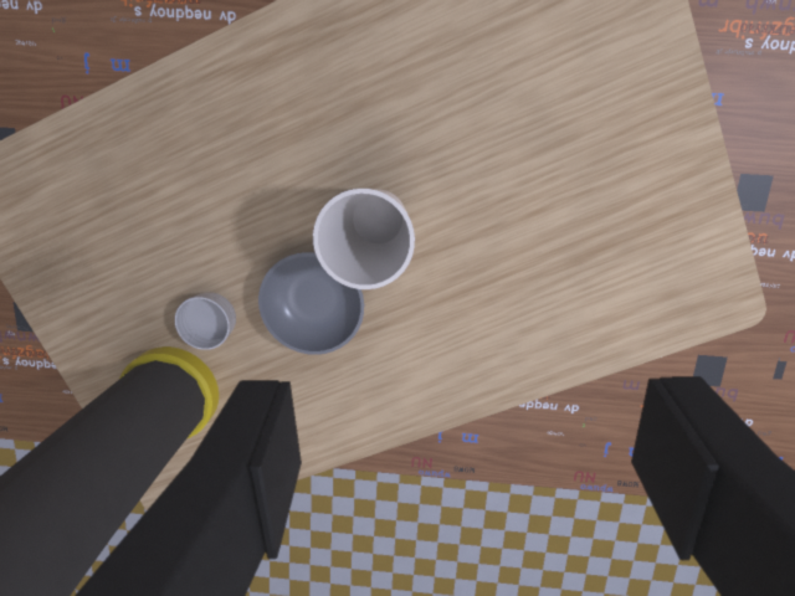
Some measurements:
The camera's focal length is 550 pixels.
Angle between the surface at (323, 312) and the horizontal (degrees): 0 deg
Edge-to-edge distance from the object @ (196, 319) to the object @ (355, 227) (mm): 127 mm
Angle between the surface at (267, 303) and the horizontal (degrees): 59 deg
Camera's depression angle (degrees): 73 deg
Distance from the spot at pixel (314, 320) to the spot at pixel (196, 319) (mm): 109 mm
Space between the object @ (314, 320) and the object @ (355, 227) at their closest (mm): 17 mm
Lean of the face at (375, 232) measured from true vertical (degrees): 90 deg
